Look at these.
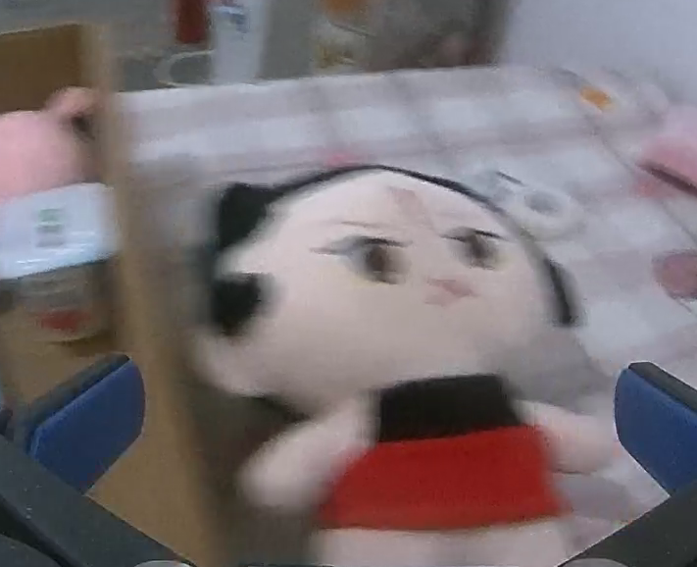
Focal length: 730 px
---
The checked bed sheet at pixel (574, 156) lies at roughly 0.523m from the camera.
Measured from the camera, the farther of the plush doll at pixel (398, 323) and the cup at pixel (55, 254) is the cup.
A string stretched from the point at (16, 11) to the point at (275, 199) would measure 1.500m.
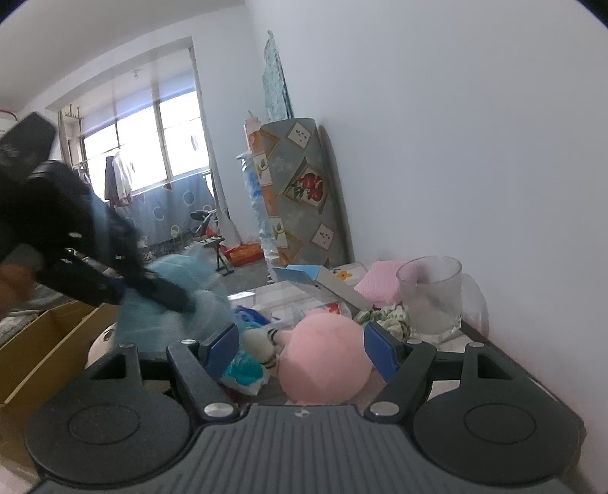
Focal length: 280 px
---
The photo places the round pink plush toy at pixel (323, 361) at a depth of 0.216m.
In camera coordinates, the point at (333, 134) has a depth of 0.687m.
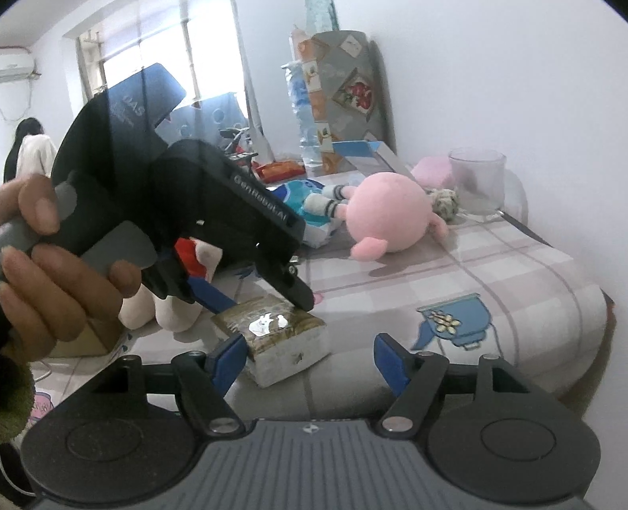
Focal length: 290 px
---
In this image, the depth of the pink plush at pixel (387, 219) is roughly 0.261m.
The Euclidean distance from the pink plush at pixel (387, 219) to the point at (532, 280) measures 0.140m.
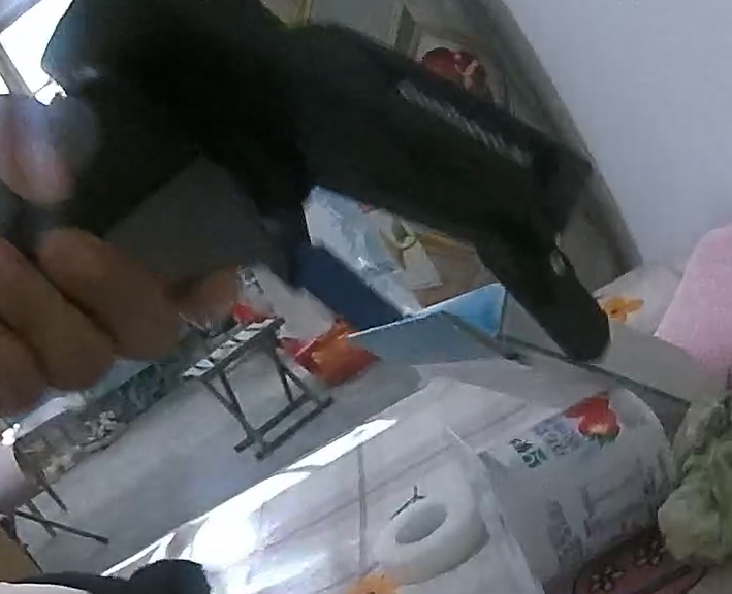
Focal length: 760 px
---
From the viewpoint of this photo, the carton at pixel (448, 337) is 0.231m away.
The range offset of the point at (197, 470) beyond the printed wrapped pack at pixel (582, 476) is 2.088m.
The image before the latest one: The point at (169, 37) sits 2.785m from the camera.
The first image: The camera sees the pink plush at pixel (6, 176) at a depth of 0.358m.
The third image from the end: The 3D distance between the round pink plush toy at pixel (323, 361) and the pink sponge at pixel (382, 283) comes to 0.202m.
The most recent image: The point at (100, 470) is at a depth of 3.161m.
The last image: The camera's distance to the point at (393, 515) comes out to 0.347m.
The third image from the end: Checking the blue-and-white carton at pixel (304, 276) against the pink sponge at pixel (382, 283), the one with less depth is the blue-and-white carton.
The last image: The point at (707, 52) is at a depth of 0.359m.
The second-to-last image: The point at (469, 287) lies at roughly 0.212m from the camera.
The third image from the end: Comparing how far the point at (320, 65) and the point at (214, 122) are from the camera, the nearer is the point at (320, 65).
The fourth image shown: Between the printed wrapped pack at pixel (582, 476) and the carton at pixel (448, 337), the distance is 0.057m.
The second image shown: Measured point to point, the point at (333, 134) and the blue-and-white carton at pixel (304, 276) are 0.512m apart.
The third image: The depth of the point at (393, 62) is 0.608m.
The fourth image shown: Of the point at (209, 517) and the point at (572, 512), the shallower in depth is the point at (572, 512).
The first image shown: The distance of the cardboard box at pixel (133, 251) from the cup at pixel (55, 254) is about 0.090m.
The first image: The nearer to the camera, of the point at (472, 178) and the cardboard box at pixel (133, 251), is the cardboard box at pixel (133, 251).
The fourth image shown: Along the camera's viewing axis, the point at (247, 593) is 0.353m out.
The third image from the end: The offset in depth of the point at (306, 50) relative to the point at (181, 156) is -2.747m.
